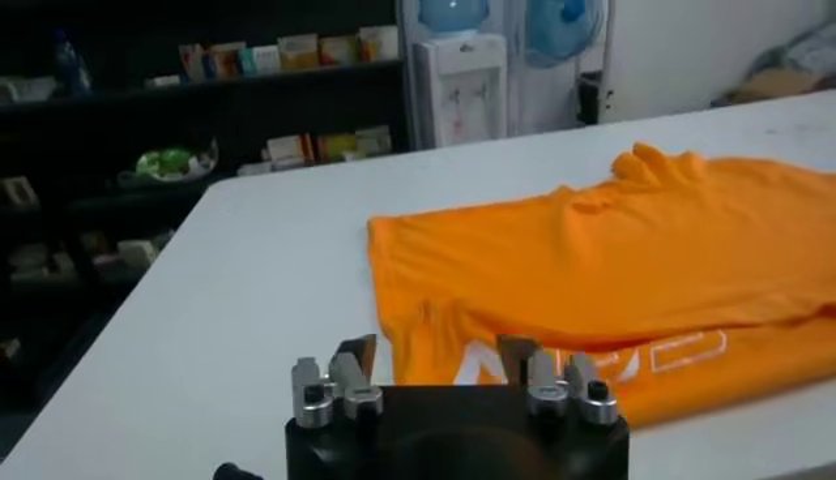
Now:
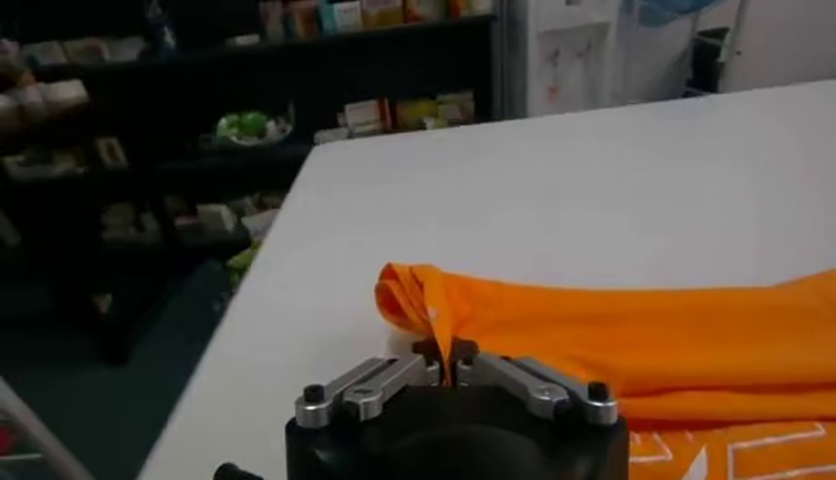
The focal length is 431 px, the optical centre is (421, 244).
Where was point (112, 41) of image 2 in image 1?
[21, 81]
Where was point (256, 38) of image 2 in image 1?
[176, 79]
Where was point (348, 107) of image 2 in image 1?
[270, 142]
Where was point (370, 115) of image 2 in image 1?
[292, 149]
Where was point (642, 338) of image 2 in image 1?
[407, 309]
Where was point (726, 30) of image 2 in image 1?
[601, 72]
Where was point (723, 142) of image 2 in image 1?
[529, 172]
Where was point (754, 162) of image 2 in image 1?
[542, 186]
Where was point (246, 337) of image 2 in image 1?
[128, 333]
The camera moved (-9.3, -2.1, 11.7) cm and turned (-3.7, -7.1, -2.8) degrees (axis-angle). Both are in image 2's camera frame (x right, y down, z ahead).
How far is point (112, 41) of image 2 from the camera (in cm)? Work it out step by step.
In image 1: (21, 81)
Lens distortion: small
Without the rotation = (21, 81) rotated by (3.7, 7.1, 2.8) degrees = (110, 49)
Disparity in y = 49 − 41 = 8 px, too small to triangulate
Estimated depth ≈ 159.6 cm
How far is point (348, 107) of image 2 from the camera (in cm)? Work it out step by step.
In image 1: (270, 142)
Lens distortion: small
Without the rotation = (270, 142) rotated by (3.7, 7.1, 2.8) degrees = (331, 110)
Disparity in x = 331 − 348 = -17 px
Pixels from centre = 331 − 421 = -90 px
Depth = (focal length × move right − pixels from centre × move ahead) ÷ disparity = (431 × (-9.3) − (-90) × 11.7) ÷ (-17) = (-4008.3 − (-1053)) ÷ (-17) = -2955.3 ÷ (-17) = 173.8 cm
